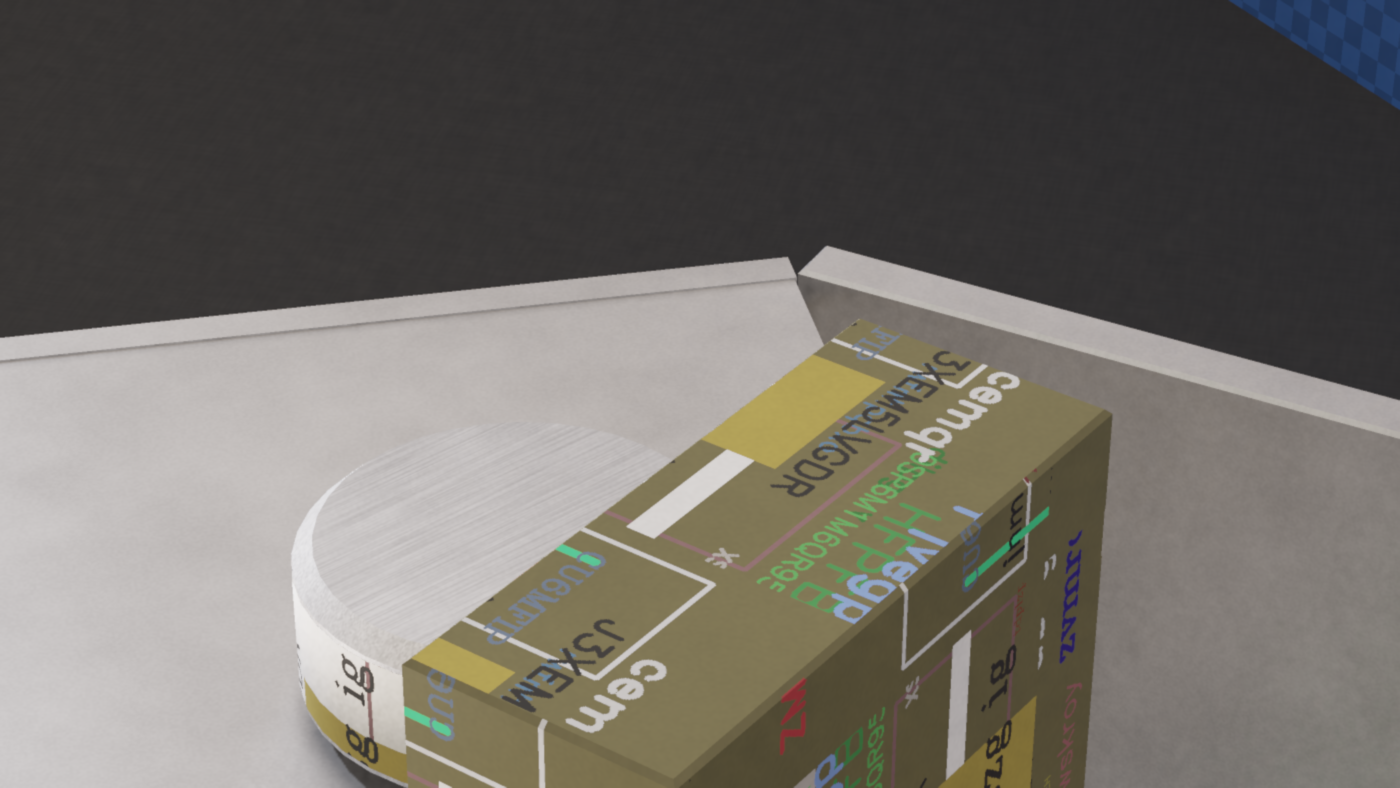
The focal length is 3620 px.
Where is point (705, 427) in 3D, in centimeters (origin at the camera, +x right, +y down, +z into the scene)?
(0.1, 0.7, 77.8)

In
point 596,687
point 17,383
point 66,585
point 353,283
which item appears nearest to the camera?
point 596,687

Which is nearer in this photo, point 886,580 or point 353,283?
point 886,580

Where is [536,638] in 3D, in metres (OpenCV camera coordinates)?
(-0.019, 0.028, 0.416)

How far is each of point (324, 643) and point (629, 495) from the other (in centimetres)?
23.7

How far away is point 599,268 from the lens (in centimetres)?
376.4

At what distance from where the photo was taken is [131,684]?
2.301 ft

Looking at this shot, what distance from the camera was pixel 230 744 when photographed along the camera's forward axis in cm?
68.6

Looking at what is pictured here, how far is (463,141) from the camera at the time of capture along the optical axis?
157.27 inches

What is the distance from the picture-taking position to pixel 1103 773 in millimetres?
864

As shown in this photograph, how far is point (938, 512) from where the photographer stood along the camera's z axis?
0.437 meters

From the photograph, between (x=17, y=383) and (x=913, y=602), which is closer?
(x=913, y=602)

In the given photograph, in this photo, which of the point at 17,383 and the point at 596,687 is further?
the point at 17,383

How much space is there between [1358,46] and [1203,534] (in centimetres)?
337.0

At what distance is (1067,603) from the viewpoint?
465 millimetres

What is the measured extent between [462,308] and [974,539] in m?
0.394

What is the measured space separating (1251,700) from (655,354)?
0.160m

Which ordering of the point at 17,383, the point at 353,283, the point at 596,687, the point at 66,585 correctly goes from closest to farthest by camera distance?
the point at 596,687 → the point at 66,585 → the point at 17,383 → the point at 353,283

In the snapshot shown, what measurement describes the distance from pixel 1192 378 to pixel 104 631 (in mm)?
246

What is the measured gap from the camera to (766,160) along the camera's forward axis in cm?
396.0

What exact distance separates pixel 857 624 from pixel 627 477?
28.3cm

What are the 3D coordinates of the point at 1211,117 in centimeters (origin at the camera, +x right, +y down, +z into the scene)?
(57.2, -30.9, 404.6)

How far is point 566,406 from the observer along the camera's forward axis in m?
0.785
